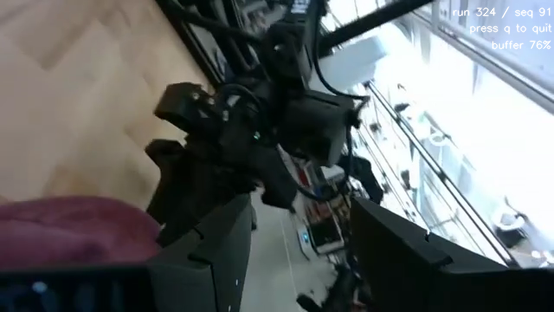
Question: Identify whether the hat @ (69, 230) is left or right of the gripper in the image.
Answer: Left

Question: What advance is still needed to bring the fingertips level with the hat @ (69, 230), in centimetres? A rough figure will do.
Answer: 10 centimetres

